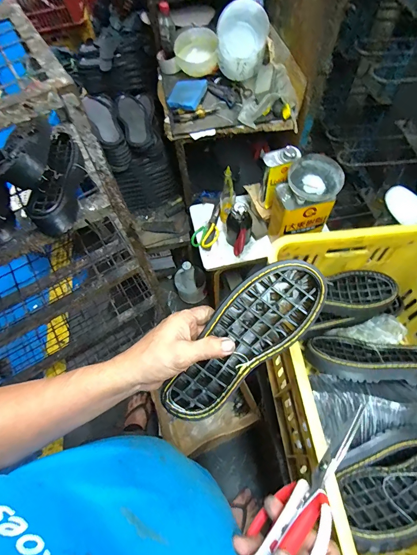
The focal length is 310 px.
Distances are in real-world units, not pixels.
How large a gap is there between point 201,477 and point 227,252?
2.524 ft

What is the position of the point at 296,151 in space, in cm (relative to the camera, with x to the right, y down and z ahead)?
(26.0, -37.4, 90.8)

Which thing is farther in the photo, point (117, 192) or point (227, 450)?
point (227, 450)

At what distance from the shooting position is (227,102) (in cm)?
99.2

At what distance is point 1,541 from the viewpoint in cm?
18.8

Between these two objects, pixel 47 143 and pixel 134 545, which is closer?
pixel 134 545

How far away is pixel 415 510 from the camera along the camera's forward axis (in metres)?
0.450

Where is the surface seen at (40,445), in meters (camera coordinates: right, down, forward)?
(-0.199, 0.200, 0.361)

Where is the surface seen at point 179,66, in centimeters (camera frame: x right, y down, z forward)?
(-10.3, -74.3, 107.6)

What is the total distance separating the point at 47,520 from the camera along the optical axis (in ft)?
0.716

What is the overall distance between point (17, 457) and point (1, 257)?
0.369m

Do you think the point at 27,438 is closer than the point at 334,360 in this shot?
Yes

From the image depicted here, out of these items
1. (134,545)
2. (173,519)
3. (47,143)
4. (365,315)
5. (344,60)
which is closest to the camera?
(134,545)

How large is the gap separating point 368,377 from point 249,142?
0.977m

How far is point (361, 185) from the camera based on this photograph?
135.3 centimetres

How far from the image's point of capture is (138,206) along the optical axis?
126.6 centimetres

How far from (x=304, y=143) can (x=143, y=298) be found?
2.491 ft

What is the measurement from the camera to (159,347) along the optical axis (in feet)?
1.187

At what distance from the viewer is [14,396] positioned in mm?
352

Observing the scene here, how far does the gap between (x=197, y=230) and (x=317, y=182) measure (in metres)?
0.438

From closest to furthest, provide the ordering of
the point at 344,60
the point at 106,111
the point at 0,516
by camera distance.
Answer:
the point at 0,516
the point at 106,111
the point at 344,60

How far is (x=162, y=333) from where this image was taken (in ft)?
1.226

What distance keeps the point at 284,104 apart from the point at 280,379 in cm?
82.4
